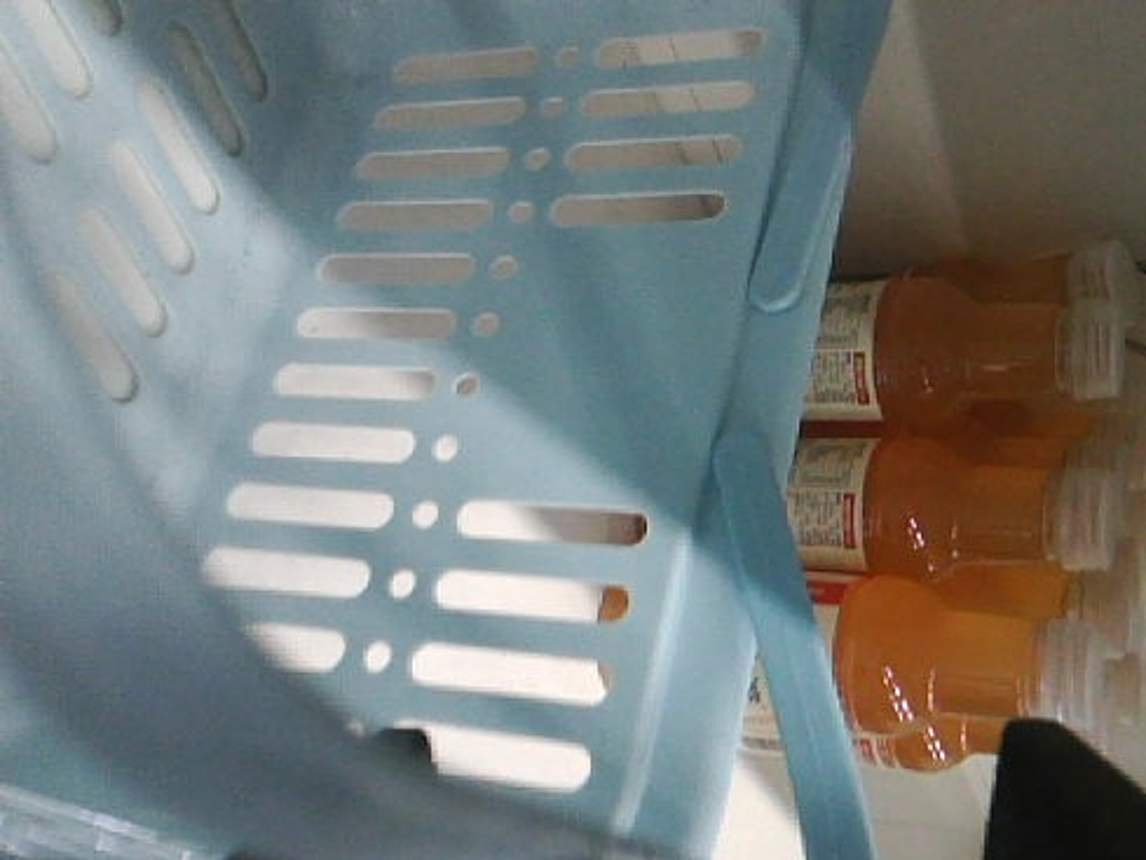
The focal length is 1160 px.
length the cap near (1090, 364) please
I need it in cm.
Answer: From one end to the other, the cap near (1090, 364) is roughly 4 centimeters.
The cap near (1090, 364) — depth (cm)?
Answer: In this image, the depth of the cap near (1090, 364) is roughly 49 centimeters.
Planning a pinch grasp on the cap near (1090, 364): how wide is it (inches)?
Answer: To grasp the cap near (1090, 364), the gripper must open about 1 inch.
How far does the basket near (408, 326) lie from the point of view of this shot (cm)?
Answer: Seen from the camera, the basket near (408, 326) lies at a depth of 30 centimeters.
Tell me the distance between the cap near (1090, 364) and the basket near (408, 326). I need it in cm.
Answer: A string stretched from the cap near (1090, 364) to the basket near (408, 326) would measure 31 centimeters.
